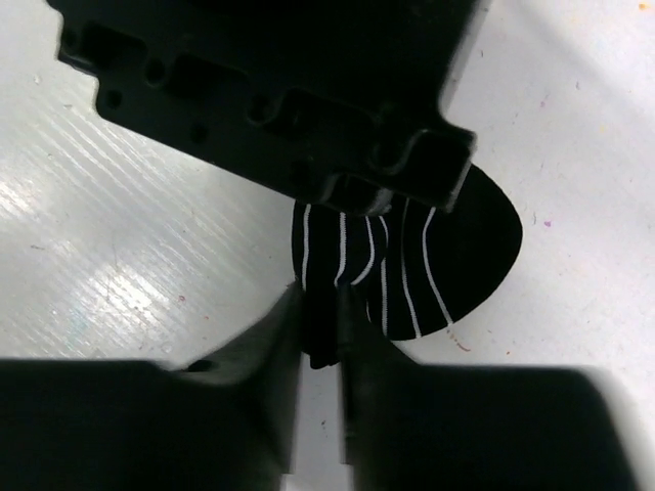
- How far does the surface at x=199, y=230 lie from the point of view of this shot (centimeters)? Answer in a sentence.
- From the lens, the surface at x=199, y=230 is about 15.6 centimeters away.
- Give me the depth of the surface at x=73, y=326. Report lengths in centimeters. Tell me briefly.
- The camera depth at the surface at x=73, y=326 is 14.7 centimeters.
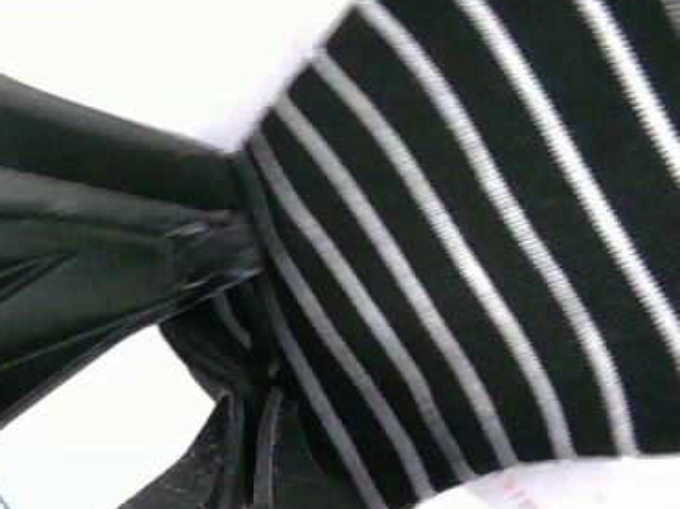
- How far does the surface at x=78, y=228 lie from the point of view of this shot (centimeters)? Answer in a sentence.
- From the lens, the surface at x=78, y=228 is about 11.4 centimeters away.
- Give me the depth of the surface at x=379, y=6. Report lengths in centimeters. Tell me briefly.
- The camera depth at the surface at x=379, y=6 is 11.3 centimeters.
